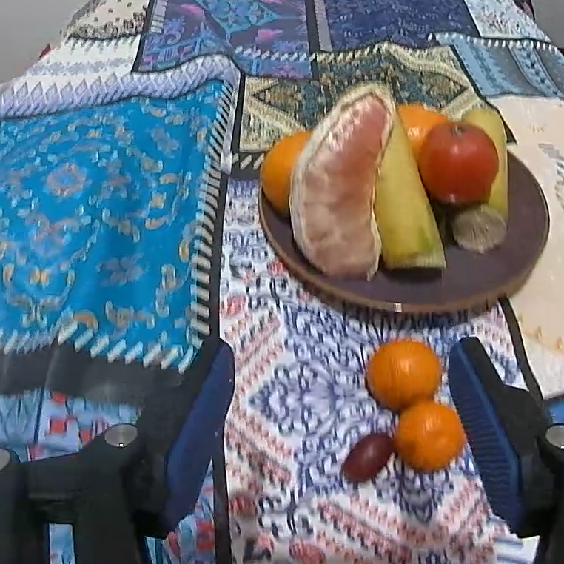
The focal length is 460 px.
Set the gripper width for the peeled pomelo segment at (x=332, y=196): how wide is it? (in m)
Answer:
roughly 0.044 meters
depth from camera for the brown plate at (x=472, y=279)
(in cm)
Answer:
roughly 26.1 centimeters
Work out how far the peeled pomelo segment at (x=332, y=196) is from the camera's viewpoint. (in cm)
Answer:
roughly 23.9 centimeters
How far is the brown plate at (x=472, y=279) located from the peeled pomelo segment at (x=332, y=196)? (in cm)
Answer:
roughly 9.7 centimeters
